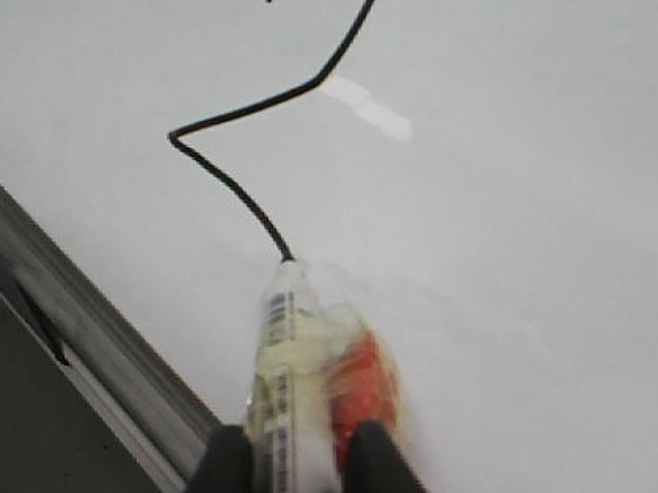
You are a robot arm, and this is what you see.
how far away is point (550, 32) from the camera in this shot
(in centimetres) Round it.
17 centimetres
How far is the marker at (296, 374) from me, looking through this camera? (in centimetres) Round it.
14 centimetres
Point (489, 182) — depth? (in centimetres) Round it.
18 centimetres
